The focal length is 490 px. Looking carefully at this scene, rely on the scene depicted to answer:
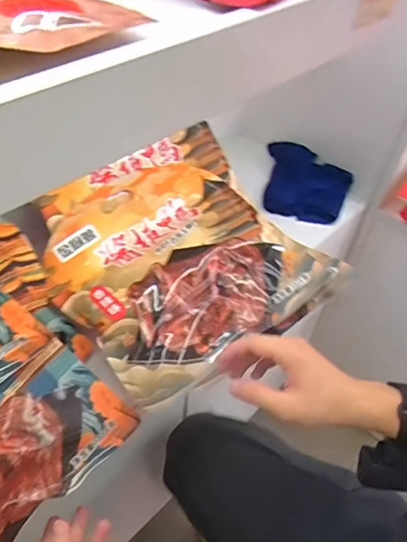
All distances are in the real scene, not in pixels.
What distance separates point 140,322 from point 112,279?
0.072 metres

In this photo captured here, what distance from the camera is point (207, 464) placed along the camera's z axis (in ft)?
2.045

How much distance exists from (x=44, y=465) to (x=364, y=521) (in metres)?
0.335

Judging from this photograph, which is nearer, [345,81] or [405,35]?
[405,35]

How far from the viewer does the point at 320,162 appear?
3.074 ft

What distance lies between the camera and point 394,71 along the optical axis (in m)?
0.810

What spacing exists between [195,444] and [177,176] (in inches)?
15.05

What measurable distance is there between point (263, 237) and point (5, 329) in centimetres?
35.9

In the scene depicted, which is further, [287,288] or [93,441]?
[287,288]

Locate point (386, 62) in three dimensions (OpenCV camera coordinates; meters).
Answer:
(0.292, -0.333, 0.794)

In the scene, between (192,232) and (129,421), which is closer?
(129,421)

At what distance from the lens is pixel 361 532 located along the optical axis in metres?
0.505

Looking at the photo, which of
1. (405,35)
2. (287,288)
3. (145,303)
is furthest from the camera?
(405,35)

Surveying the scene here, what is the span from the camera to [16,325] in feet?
1.690

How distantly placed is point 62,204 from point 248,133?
0.478m

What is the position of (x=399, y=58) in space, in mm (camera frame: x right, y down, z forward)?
(307, -333, 781)

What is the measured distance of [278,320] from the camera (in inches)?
25.45

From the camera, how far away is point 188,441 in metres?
0.641

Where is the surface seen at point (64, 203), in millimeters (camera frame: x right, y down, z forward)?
(-187, -90, 646)

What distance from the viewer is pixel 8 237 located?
59.2 cm

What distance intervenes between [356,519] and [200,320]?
273mm

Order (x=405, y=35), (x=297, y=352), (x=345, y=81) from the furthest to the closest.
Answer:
1. (x=345, y=81)
2. (x=405, y=35)
3. (x=297, y=352)

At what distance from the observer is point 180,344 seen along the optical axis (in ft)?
1.932
